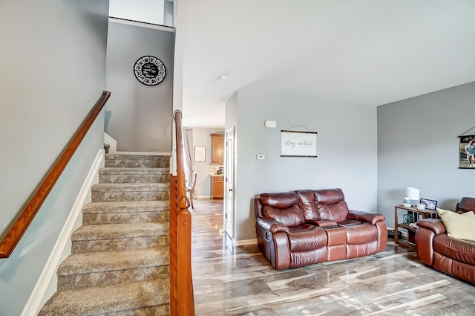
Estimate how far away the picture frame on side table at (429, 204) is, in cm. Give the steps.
Endpoints: (419, 202), (437, 205)
Real size ≈ 29.5 cm
Apparent size = sqrt((437 - 419)^2 + (205 - 202)^2) = 18 px
Focal length ≈ 210 px
Distance from the camera = focal length * real size / apparent size = 210 * 29.5 / 18 = 344.2 cm
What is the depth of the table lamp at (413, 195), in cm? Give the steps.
Endpoints: (412, 187), (412, 205)
Real size ≈ 31.1 cm
Apparent size = 205 - 187 = 18 px
Distance from the camera = focal length * real size / apparent size = 210 * 31.1 / 18 = 362.8 cm
